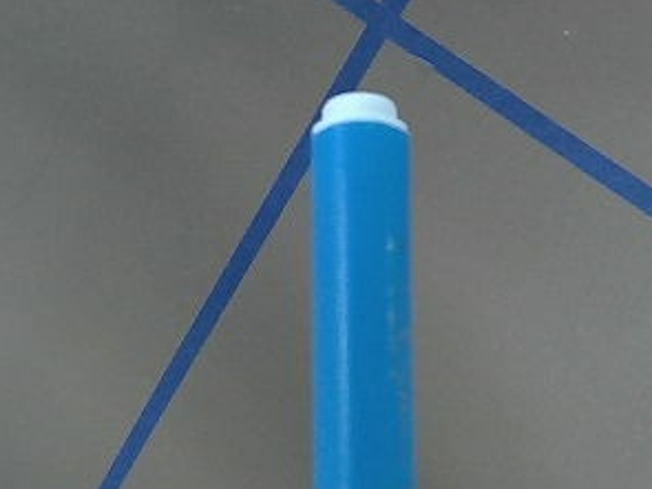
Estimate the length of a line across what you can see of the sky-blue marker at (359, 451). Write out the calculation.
True span ≈ 1.4 cm
Edge pixels: (314, 451), (411, 451)
Span in pixels = 411 − 314 = 97 px
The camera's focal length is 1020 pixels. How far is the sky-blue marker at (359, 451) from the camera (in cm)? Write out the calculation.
Distance from the camera = focal length × true span / span in pixels = 1020 × 1.4 / 97 = 14.7 cm
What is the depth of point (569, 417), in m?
0.45
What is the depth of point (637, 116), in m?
0.40
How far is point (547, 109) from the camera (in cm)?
41.2
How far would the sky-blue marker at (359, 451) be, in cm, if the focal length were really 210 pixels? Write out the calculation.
Distance from the camera = focal length × true span / span in pixels = 210 × 1.4 / 97 = 3.0 cm
